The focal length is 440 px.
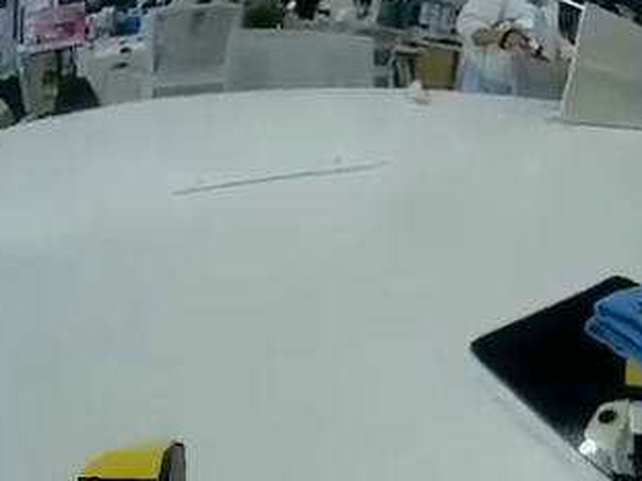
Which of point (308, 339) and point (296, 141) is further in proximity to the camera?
point (296, 141)

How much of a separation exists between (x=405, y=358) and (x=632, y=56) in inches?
57.88

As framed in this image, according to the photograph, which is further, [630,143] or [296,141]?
[630,143]

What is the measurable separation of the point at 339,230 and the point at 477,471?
31.2 centimetres

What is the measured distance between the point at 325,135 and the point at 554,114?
99.3cm

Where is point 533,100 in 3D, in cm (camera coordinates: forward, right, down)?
(156.4, 82.7, -59.3)

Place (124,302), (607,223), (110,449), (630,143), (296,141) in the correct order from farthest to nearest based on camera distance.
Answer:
(630,143)
(296,141)
(607,223)
(124,302)
(110,449)

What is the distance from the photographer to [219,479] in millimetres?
212

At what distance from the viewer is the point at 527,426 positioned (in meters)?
0.236

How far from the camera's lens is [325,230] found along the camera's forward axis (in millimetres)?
480

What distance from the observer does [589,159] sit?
86.7 centimetres

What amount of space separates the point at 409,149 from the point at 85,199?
1.851ft

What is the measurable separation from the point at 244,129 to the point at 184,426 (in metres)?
0.731

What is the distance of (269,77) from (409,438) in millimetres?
1290

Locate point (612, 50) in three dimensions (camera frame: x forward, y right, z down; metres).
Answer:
(1.084, 0.881, -0.649)

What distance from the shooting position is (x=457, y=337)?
31.9 cm

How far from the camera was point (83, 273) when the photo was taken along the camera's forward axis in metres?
0.400

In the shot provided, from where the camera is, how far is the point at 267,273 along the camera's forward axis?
399 mm

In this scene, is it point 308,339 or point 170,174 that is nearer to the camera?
point 308,339

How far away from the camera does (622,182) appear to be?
744 millimetres

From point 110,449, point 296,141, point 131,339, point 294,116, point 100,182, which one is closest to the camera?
point 110,449

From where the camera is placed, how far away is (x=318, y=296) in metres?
0.369

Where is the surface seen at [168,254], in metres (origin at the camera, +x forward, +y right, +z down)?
(0.429, -0.157, 0.012)
